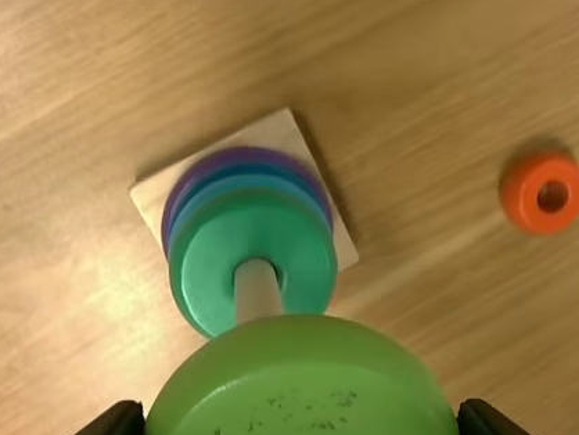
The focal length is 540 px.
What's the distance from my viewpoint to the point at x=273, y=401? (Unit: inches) Around 3.0 in.
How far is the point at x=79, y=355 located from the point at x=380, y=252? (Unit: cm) Estimated: 16.9 cm.
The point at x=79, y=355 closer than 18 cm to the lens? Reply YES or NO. NO
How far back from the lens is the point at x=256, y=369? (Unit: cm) Roughly 7.7 cm.
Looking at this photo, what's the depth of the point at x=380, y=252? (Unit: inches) Around 11.5 in.
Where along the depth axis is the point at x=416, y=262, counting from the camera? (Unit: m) 0.296 m, roughly.
